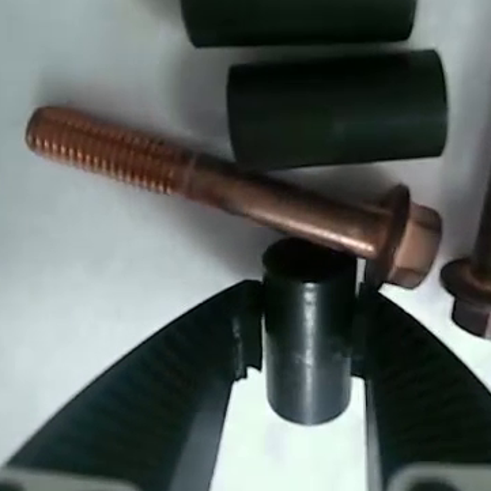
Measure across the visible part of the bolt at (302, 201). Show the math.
Physical size ≈ 7.1 cm
Opposite edges: (62, 107), (434, 253)
Size in the image = √((434 - 62)² + (253 - 107)²) = 400 px
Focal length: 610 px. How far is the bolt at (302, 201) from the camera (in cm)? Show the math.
Distance from the camera = focal length · physical size / size in the image = 610 · 7.1 / 400 = 10.8 cm
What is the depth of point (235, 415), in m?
0.143
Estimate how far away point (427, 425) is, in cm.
9.0
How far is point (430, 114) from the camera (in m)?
0.095
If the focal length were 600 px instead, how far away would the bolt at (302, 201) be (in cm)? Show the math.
Distance from the camera = focal length · physical size / size in the image = 600 · 7.1 / 400 = 10.7 cm
